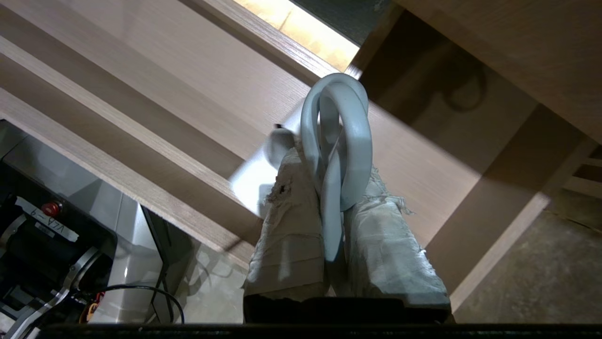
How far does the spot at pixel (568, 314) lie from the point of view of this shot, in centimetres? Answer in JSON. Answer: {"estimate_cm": 32.9}
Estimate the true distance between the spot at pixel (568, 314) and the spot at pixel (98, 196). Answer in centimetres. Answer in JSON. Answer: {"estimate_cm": 69.0}
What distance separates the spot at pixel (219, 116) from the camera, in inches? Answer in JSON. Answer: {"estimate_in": 18.4}
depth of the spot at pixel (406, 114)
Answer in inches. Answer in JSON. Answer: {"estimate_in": 17.3}
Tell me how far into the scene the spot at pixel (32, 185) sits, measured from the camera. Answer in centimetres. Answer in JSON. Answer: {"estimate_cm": 53.2}
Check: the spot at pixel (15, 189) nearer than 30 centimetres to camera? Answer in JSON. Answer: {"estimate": false}
